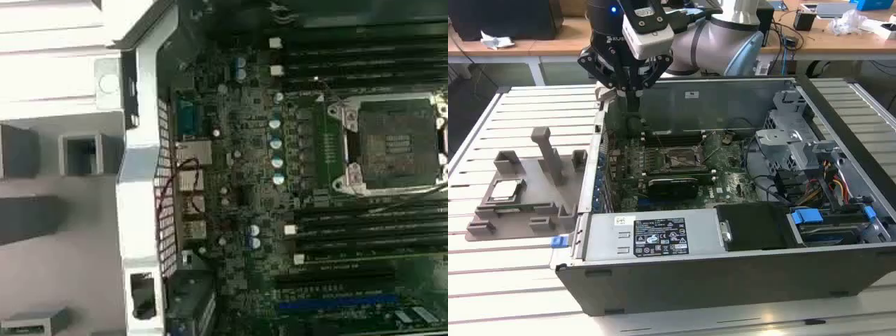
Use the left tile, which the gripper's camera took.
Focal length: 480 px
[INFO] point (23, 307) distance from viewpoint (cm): 38.3
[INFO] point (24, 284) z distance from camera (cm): 38.3
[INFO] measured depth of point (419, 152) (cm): 34.5
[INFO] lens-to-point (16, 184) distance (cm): 38.6
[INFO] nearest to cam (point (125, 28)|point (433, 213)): point (125, 28)
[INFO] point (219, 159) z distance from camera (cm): 36.1
